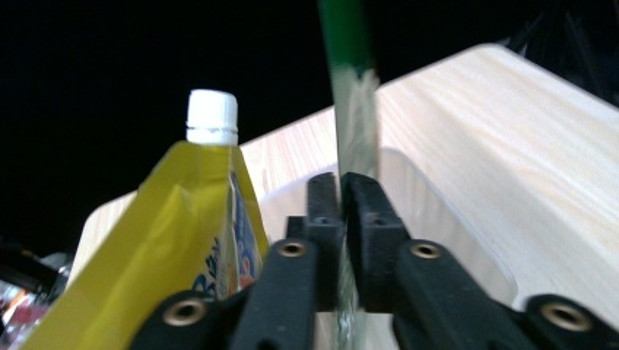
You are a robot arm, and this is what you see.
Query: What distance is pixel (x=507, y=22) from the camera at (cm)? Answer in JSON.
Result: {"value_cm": 103.3}
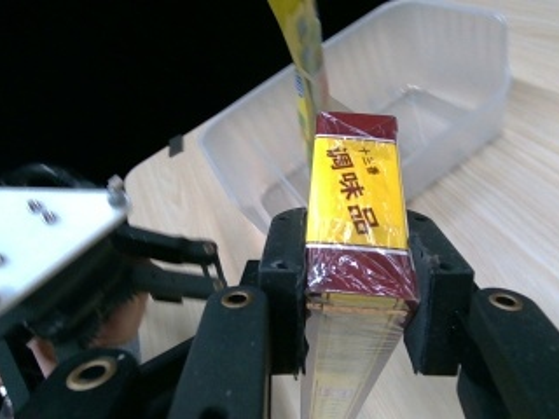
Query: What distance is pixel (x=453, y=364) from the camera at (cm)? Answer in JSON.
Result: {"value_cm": 7.4}
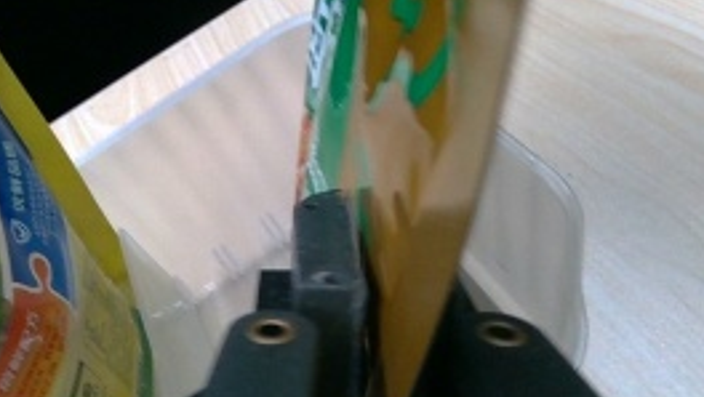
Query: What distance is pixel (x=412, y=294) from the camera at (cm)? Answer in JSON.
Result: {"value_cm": 7.3}
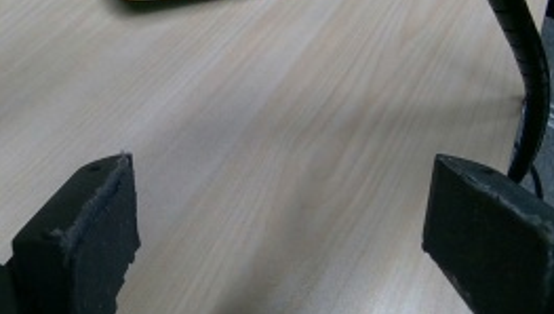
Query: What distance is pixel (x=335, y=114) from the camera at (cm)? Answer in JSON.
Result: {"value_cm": 20.3}
